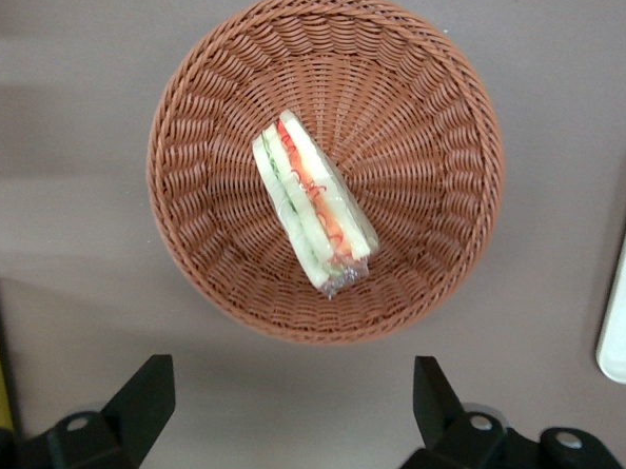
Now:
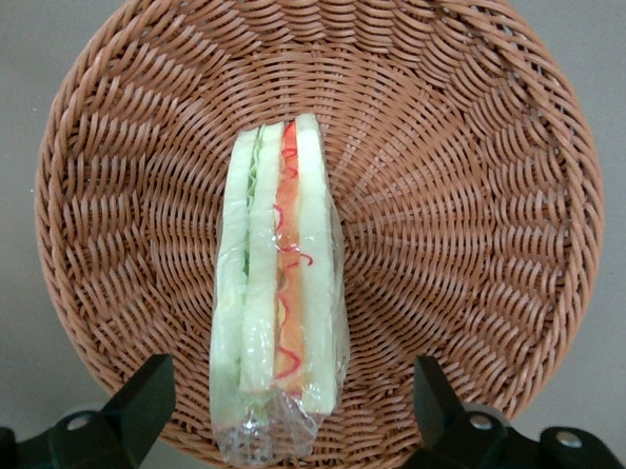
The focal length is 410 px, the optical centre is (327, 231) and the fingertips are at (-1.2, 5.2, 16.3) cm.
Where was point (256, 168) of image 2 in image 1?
[272, 156]
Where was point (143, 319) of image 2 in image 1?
[252, 282]
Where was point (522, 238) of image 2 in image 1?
[460, 158]
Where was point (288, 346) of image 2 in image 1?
[333, 233]
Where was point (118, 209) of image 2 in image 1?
[205, 223]
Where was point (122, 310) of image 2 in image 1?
[237, 280]
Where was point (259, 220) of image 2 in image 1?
[288, 182]
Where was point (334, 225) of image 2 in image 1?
[331, 165]
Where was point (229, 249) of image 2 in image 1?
[280, 204]
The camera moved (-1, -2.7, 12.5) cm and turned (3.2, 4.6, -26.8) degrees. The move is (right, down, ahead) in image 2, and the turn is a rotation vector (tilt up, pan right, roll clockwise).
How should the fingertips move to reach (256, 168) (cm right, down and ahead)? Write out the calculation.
Same point in image 1: (272, 156)
Lens distortion: small, but the parallax is too slight for a reliable depth
Depth by eye ≈ 19.3 cm
Right of the camera = (x − centre x) × depth ÷ focal length = (256 − 327) × 19.3 ÷ 410 = -3.3 cm
Down from the camera = (y − centre y) × depth ÷ focal length = (168 − 231) × 19.3 ÷ 410 = -3.0 cm
From the fingertips = (right, down, depth) − fingertips = (-3.3, -3.0, 19.3) − (-1.2, 5.2, 16.3) = (-2.1, -8.2, 3.0) cm
Is that point where the fingertips would close? no
